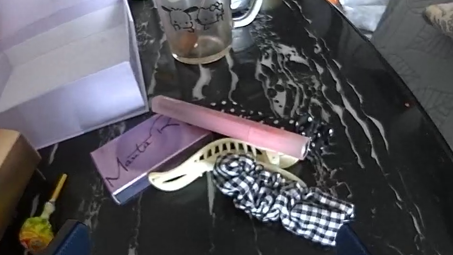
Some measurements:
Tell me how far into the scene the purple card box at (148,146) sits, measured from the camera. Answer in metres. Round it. The depth is 0.23 metres.
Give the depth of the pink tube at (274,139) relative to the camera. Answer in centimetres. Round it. Around 19 centimetres.
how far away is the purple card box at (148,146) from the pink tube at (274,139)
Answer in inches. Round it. I get 4 inches.
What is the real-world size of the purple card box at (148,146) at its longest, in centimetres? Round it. Looks like 8 centimetres.
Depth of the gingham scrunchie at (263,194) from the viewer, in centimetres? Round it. Around 18 centimetres.
